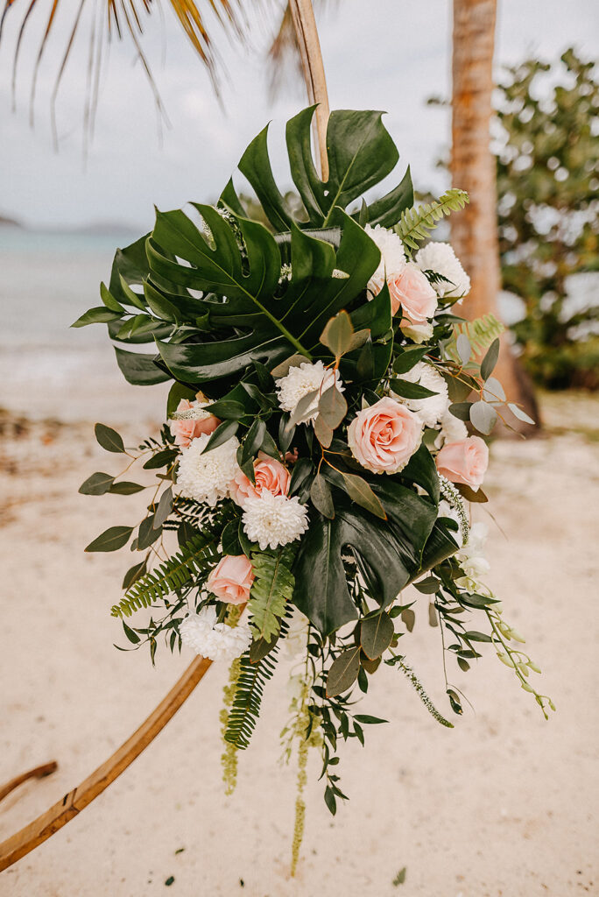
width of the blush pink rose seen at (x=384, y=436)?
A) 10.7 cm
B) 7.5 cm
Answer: B) 7.5 cm
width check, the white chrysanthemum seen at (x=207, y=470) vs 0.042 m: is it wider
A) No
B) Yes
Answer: B) Yes
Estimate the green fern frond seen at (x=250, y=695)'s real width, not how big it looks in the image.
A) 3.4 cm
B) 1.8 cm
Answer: A) 3.4 cm
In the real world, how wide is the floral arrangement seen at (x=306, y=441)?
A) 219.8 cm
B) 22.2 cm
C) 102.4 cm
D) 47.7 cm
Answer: D) 47.7 cm
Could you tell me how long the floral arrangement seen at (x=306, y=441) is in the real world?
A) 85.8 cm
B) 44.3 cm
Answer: A) 85.8 cm
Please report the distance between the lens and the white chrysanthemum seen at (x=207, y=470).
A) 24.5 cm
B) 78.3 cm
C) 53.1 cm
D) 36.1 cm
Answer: B) 78.3 cm
